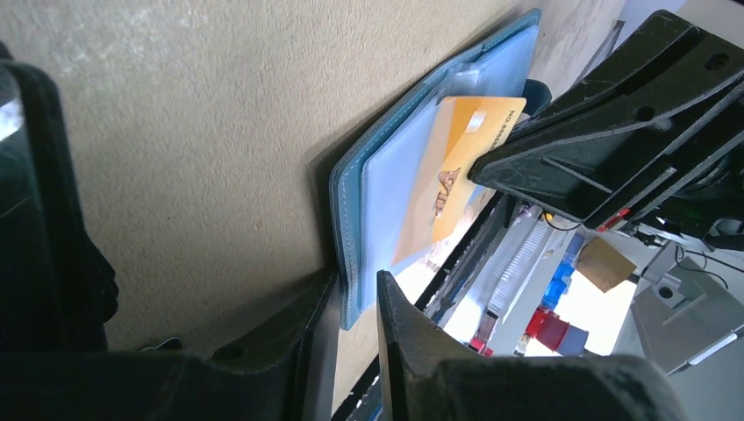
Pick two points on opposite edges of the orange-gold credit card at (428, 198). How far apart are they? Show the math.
True size ≈ 8.1 cm
Edge pixels: (392, 263), (486, 98)
Size in pixels = sqrt((486 - 392)^2 + (263 - 98)^2) = 190 px
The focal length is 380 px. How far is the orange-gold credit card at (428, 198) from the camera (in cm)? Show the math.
Distance from the camera = focal length * true size / size in pixels = 380 * 8.1 / 190 = 16.2 cm
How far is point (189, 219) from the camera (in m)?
0.082
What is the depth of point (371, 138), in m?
0.116
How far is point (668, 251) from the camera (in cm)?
77.5
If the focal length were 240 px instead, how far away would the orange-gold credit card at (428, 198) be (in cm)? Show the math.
Distance from the camera = focal length * true size / size in pixels = 240 * 8.1 / 190 = 10.2 cm
